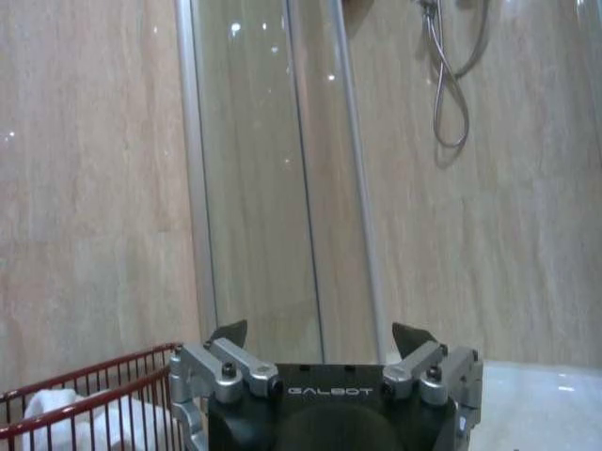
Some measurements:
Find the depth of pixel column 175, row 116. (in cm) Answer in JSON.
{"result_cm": 79.9}
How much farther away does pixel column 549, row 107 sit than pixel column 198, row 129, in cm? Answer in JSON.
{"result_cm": 18.4}
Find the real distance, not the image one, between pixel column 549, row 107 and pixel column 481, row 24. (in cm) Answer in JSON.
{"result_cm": 33.6}
